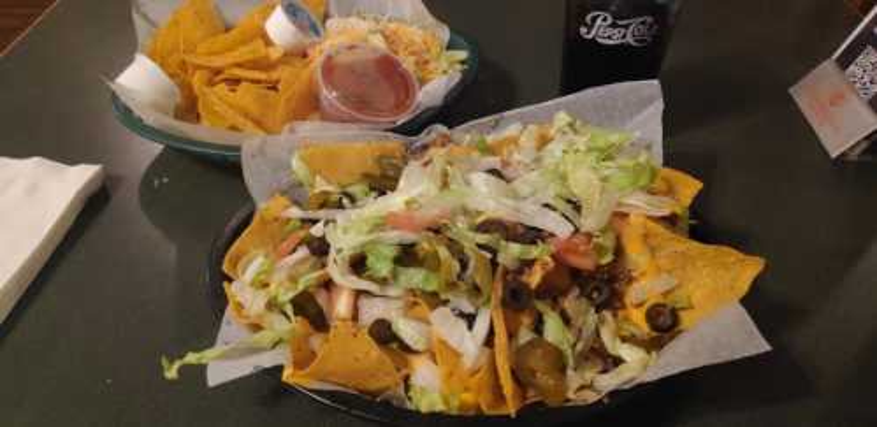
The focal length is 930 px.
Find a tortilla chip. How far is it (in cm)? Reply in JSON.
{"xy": [503, 348], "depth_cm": 41.1}
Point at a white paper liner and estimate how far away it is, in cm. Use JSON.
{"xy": [587, 108], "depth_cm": 54.1}
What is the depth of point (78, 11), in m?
0.78
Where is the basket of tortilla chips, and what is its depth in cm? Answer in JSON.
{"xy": [480, 271], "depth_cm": 42.8}
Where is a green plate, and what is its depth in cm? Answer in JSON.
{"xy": [234, 151], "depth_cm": 55.9}
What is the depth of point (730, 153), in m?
0.61
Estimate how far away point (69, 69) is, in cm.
69.7
